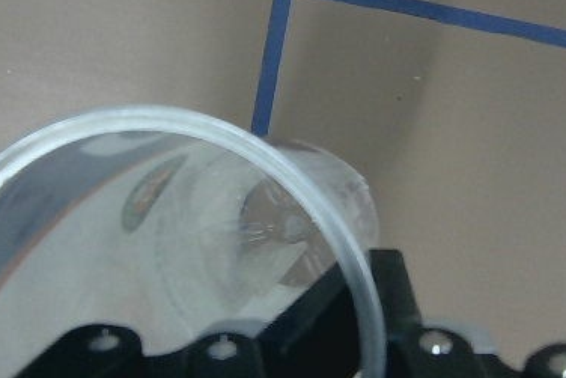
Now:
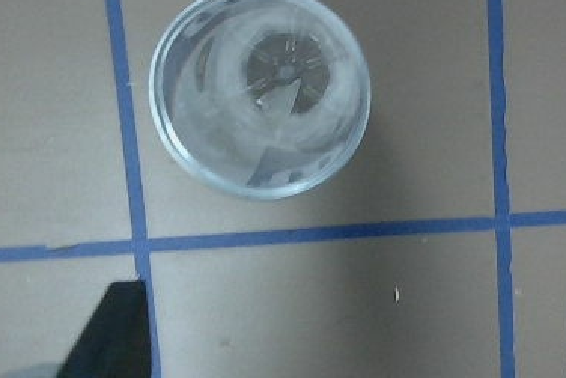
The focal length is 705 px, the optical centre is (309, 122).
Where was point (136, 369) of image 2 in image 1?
on the gripper
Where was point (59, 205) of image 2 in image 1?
hidden
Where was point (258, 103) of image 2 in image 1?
hidden
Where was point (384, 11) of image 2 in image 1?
[545, 203]
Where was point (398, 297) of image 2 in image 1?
out of view
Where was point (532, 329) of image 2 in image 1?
out of view
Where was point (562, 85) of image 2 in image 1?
out of view
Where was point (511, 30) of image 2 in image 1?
out of view
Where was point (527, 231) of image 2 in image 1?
out of view
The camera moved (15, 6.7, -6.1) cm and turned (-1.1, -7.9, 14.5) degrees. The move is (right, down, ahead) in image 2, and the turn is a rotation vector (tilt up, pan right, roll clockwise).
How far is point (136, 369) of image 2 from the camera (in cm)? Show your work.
In image 1: it moves with the camera, so can't triangulate
Depth ≈ 13.4 cm
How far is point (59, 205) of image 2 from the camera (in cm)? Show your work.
In image 1: hidden, so can't triangulate
Depth ≈ 46.6 cm
